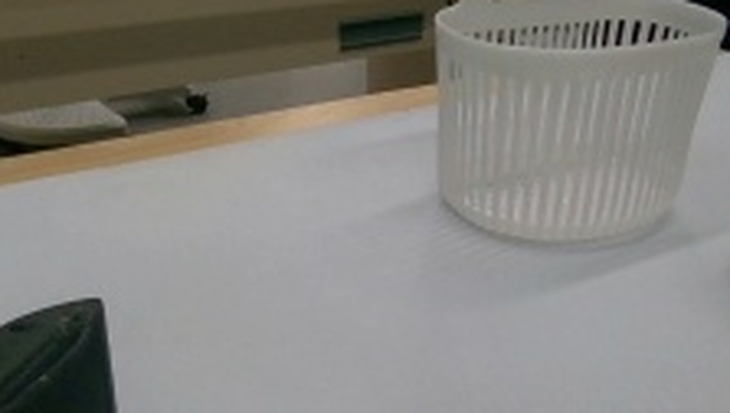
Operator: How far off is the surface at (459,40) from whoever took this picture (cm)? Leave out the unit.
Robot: 31.2
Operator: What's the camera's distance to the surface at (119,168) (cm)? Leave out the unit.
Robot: 42.1
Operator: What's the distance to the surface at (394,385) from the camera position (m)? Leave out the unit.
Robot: 0.253
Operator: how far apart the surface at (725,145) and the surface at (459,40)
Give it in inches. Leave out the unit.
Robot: 9.2
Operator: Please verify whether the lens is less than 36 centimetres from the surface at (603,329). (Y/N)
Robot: Y
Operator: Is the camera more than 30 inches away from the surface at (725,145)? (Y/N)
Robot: N
